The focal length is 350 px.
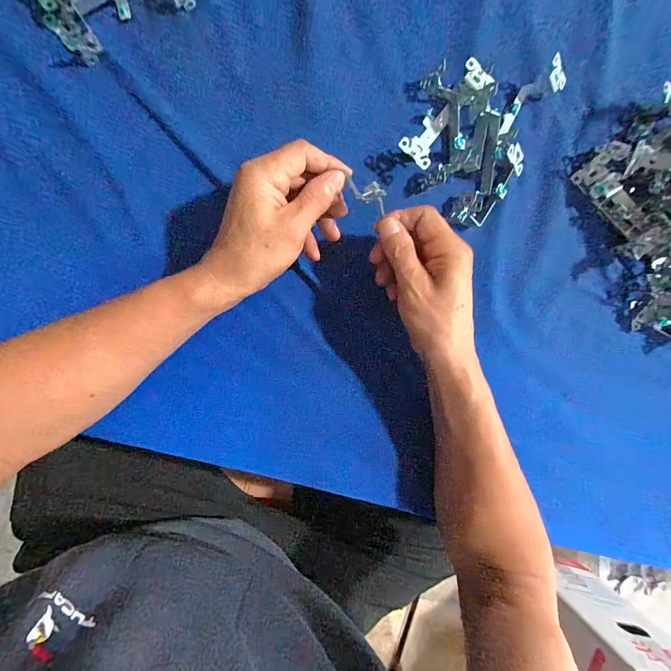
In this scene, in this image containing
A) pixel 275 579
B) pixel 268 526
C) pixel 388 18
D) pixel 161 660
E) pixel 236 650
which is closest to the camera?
pixel 161 660

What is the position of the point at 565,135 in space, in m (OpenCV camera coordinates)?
(0.237, -0.205, 0.357)

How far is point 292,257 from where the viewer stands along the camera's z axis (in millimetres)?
268

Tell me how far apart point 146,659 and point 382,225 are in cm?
30.9

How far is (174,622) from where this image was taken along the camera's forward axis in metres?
0.21

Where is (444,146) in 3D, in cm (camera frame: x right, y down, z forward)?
(10.8, -18.8, 34.4)

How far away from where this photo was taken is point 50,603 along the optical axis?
0.610 feet

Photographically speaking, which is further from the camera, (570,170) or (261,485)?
(261,485)

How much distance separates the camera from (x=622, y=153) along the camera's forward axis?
1.115 feet

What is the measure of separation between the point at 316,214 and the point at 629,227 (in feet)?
1.08

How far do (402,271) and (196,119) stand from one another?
0.761 ft

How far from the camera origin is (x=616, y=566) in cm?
130.6

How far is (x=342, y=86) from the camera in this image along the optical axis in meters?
0.33

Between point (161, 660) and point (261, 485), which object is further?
point (261, 485)

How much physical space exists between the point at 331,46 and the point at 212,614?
1.525 ft

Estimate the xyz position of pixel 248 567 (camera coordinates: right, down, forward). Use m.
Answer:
(-0.074, 0.199, 0.298)

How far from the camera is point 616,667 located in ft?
2.34

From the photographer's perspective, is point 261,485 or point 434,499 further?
point 261,485

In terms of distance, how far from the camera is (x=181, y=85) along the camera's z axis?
307 mm

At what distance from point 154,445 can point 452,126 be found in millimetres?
431

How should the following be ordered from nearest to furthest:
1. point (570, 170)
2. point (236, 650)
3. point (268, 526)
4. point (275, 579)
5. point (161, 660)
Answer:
1. point (161, 660)
2. point (236, 650)
3. point (275, 579)
4. point (570, 170)
5. point (268, 526)

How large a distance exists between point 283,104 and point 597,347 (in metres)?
0.65

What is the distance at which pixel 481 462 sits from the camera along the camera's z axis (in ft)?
1.01
